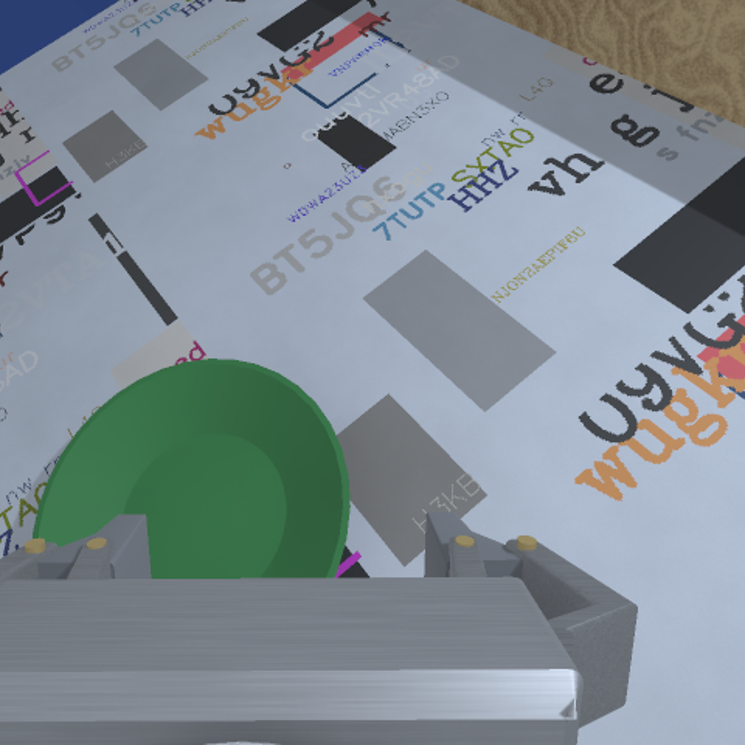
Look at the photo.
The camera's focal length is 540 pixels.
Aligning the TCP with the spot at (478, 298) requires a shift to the right.
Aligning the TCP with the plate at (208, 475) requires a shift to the left.
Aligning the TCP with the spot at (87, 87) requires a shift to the left.
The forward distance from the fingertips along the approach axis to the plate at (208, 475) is 9.8 centimeters.
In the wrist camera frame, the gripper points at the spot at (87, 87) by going up.
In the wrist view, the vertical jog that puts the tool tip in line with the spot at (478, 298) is 6.0 centimeters up.
